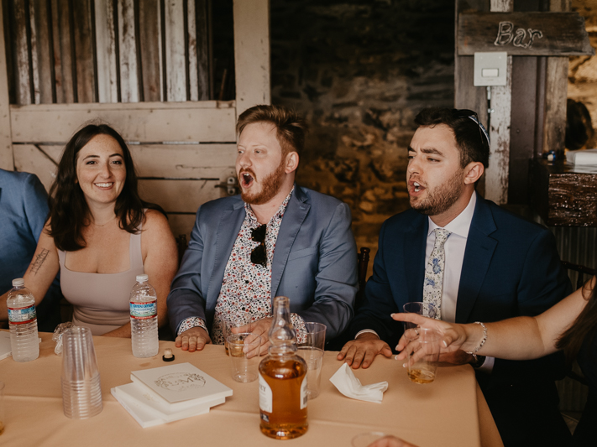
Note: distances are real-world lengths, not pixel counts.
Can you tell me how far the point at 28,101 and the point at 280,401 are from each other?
3139 mm

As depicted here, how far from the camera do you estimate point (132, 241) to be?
2306mm

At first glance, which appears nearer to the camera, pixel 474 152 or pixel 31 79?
pixel 474 152

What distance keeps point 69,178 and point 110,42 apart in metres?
1.29

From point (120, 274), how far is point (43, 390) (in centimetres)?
94

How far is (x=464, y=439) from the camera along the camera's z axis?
43.9 inches

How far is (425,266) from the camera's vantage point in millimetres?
2034

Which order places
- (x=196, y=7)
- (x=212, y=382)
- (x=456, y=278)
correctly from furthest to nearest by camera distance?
1. (x=196, y=7)
2. (x=456, y=278)
3. (x=212, y=382)

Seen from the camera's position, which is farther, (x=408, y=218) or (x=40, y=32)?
(x=40, y=32)

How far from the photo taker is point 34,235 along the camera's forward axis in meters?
2.64

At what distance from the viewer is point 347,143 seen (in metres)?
5.37

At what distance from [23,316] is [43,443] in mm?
547

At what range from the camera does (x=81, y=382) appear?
3.92ft

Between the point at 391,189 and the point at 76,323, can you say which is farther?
the point at 391,189

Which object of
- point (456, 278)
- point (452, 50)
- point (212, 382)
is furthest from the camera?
point (452, 50)

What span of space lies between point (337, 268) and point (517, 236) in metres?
0.71

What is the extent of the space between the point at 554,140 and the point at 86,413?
2752 mm

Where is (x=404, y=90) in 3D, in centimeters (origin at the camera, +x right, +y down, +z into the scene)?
(108, -135, 516)

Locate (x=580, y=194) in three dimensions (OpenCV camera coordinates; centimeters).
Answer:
(128, -13, 230)

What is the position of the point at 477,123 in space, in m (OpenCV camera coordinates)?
(0.70, -0.39, 1.99)

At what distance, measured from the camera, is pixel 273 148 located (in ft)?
7.31

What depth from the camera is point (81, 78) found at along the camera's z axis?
3.33 m

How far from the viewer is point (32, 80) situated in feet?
11.1
